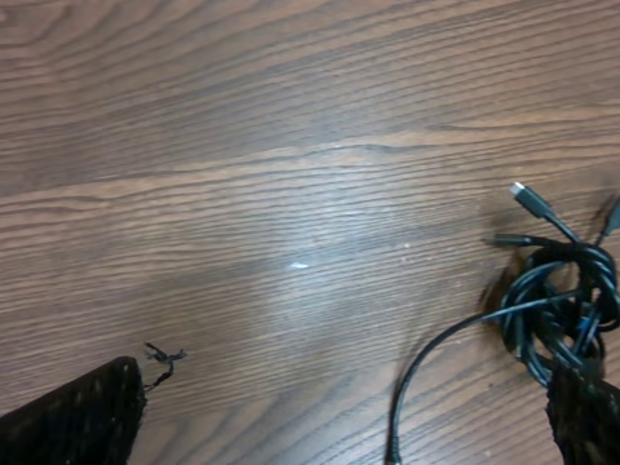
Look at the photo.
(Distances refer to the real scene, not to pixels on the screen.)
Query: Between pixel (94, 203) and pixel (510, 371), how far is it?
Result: Looks like 314 millimeters.
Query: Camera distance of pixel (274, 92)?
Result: It's 304 millimeters away.
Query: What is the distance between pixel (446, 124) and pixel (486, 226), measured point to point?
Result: roughly 84 millimeters
